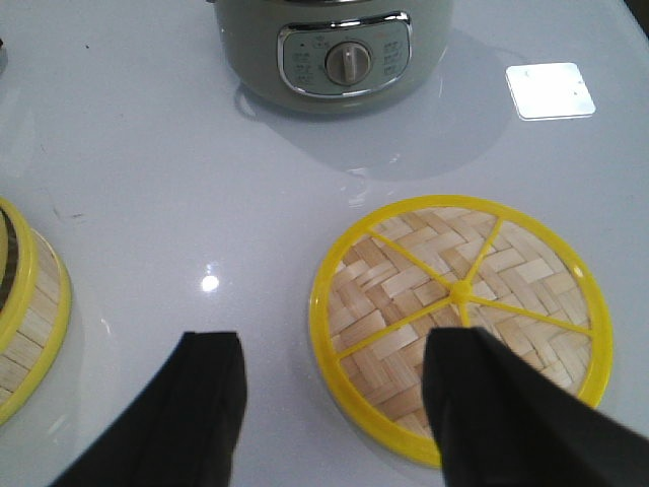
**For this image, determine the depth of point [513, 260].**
Roughly 38.9cm.

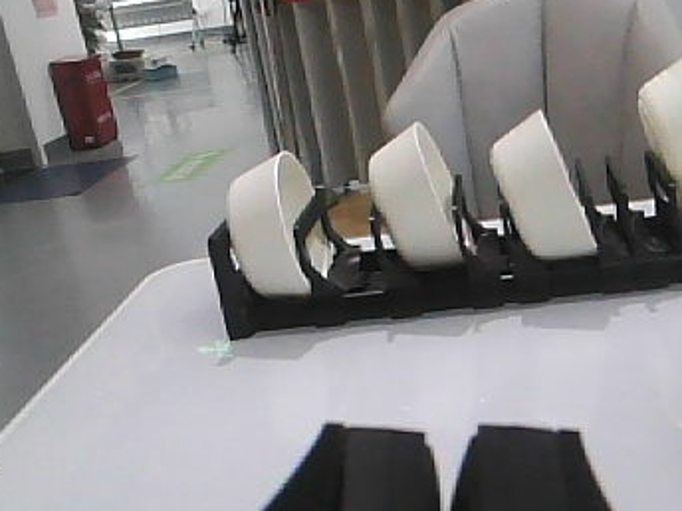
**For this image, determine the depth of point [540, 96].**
Roughly 156.9cm.

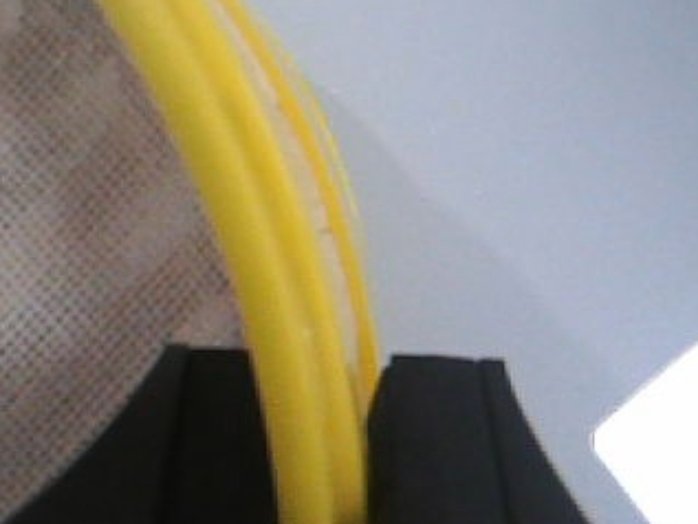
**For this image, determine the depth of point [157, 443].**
Roughly 9.4cm.

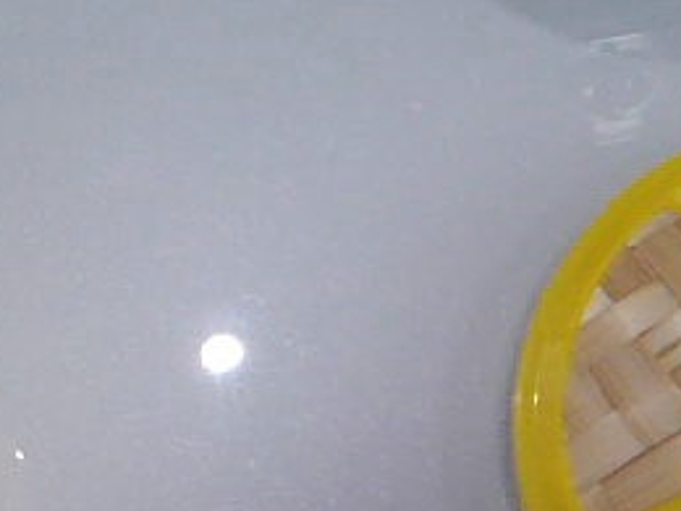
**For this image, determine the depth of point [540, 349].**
Roughly 37.8cm.

